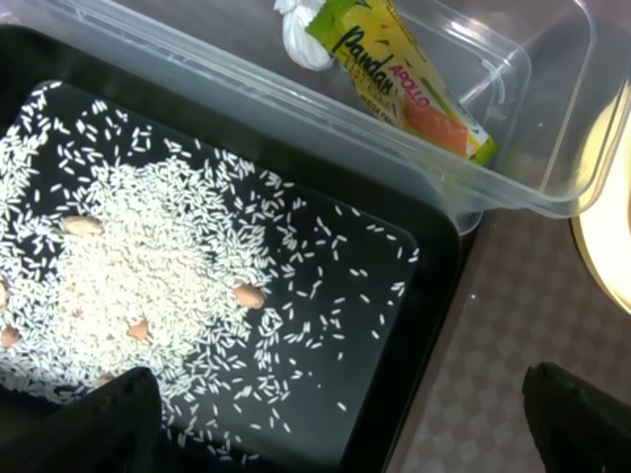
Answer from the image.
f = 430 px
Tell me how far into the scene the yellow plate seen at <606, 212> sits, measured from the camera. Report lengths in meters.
approx. 0.280m

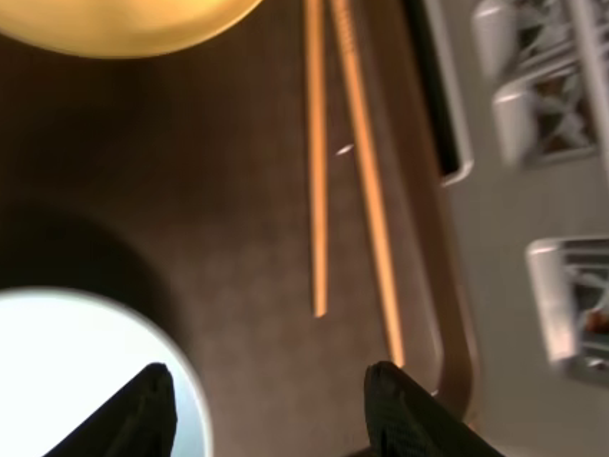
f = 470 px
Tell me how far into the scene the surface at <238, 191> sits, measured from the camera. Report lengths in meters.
approx. 0.223m

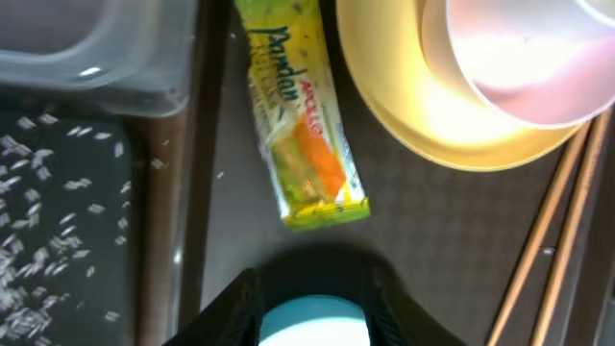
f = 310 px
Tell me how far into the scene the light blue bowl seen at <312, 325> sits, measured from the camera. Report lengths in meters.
approx. 0.155m

